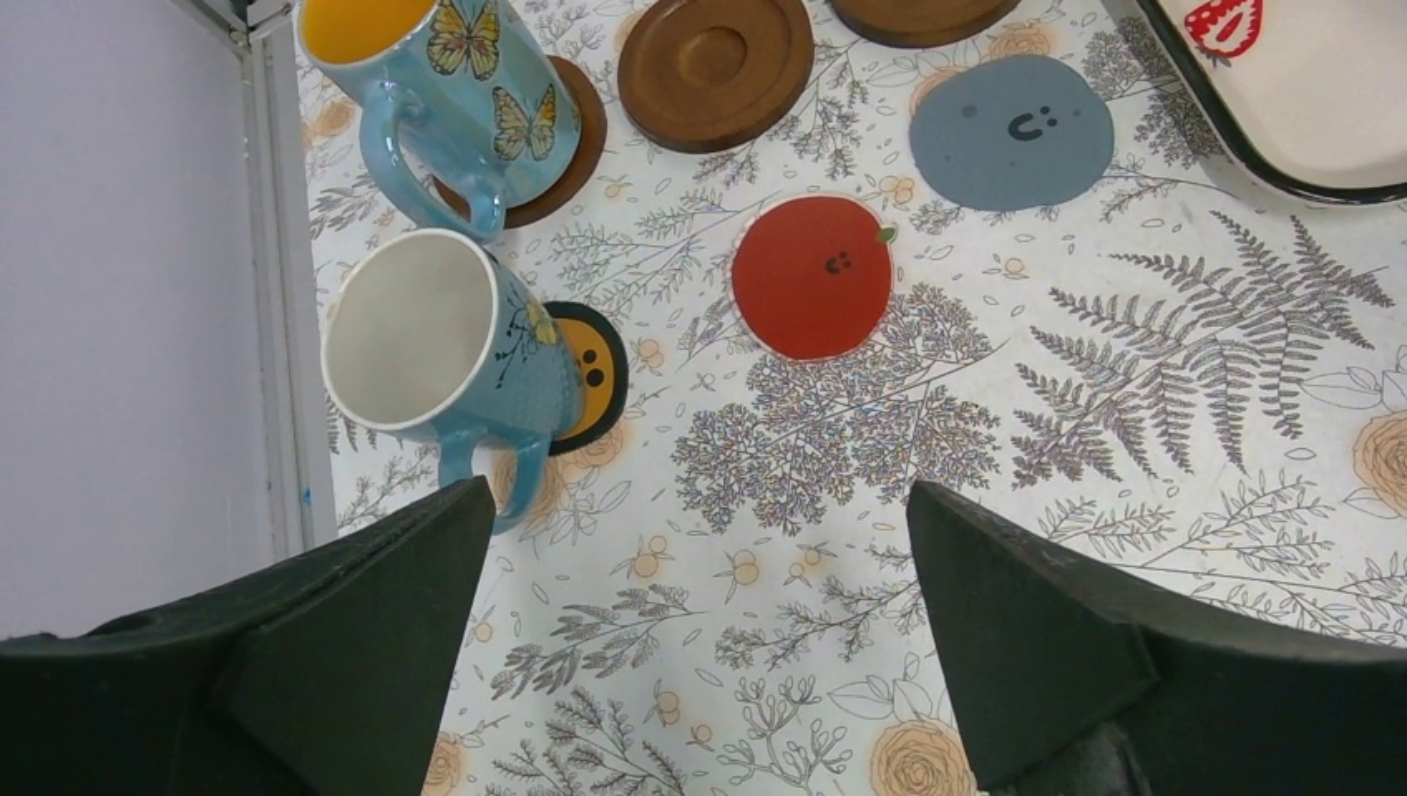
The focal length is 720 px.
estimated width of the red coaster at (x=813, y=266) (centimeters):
7.7
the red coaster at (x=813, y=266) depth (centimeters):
34.5
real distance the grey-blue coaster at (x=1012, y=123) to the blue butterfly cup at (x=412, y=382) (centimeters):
30.0
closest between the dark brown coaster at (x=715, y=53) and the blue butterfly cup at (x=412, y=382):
blue butterfly cup
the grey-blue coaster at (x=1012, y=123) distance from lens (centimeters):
33.5
